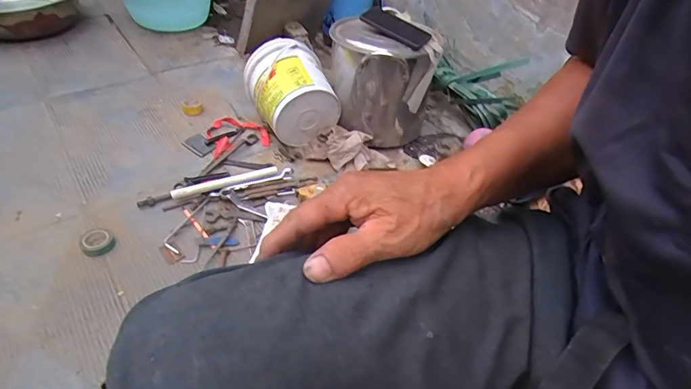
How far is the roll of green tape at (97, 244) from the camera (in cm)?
81.1
